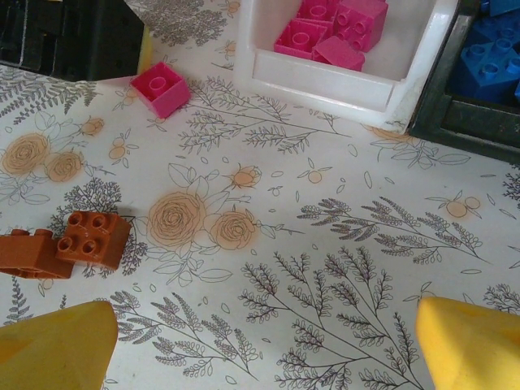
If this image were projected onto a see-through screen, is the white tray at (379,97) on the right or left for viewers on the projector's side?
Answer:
Right.
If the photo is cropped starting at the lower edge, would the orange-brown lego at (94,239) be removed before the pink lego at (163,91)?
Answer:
Yes.
